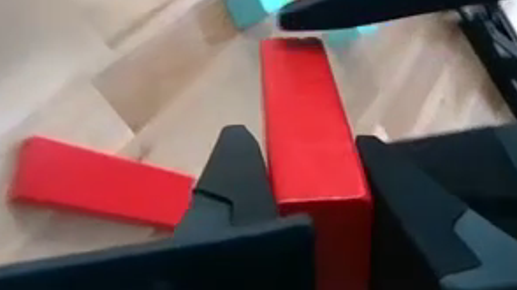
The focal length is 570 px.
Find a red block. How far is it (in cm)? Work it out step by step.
Location: (72, 178)
Opposite edges: (95, 215), (109, 155)
Size in pixels = sqrt((109 - 95)^2 + (215 - 155)^2) = 62 px
Physical size: about 2.9 cm
Depth = focal length * physical size / size in pixels = 570 * 2.9 / 62 = 26.7 cm
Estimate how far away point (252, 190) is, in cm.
7.8
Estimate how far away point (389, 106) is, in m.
0.480
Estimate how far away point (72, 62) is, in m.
0.294
